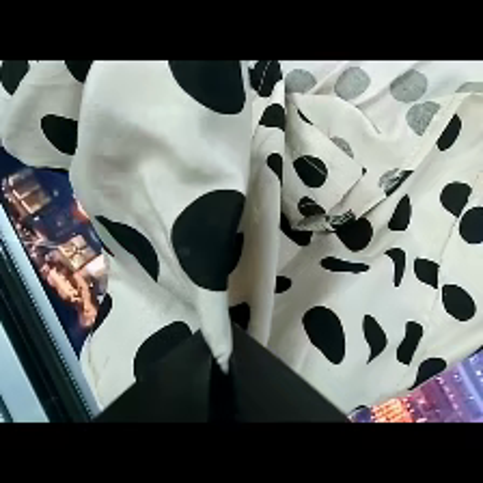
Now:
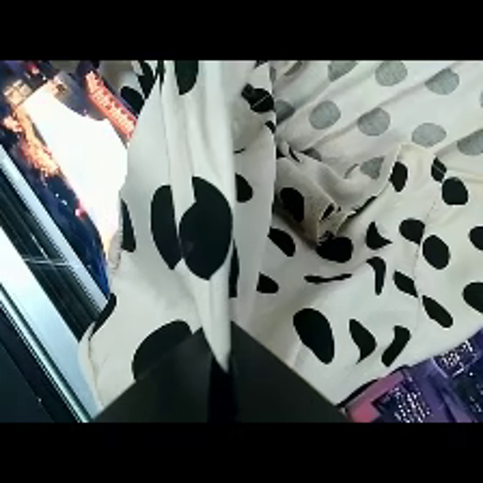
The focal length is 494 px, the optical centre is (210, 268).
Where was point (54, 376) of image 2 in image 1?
out of view
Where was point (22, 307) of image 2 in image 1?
out of view
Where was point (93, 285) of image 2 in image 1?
[33, 277]
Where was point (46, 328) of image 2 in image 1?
out of view
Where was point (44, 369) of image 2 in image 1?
out of view
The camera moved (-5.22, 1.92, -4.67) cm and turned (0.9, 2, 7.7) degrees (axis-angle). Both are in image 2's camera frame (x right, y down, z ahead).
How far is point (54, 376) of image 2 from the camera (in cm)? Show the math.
Same point in image 1: out of view, so can't triangulate
Estimated depth ≈ 45.6 cm
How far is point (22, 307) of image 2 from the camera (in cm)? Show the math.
Same point in image 1: out of view, so can't triangulate
Estimated depth ≈ 45.8 cm
